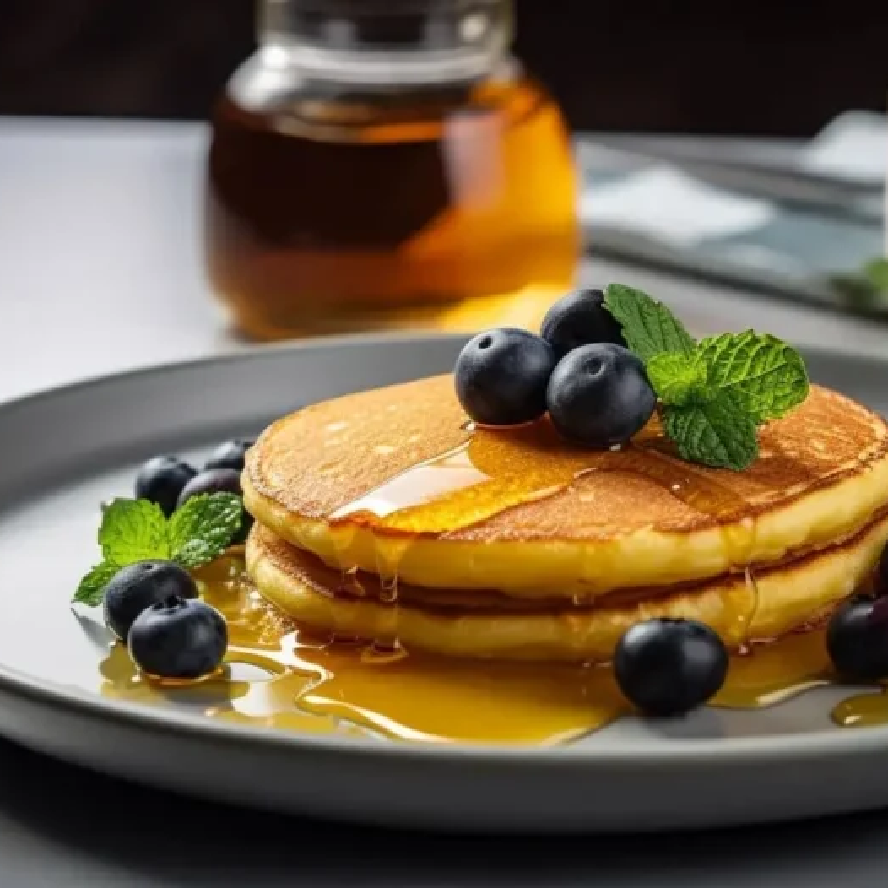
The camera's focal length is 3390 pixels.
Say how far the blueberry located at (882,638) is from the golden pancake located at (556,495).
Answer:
Looks like 6 centimeters.
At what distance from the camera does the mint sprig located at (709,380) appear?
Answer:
53 centimeters or so.
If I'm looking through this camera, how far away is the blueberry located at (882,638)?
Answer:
Looks like 49 centimeters.
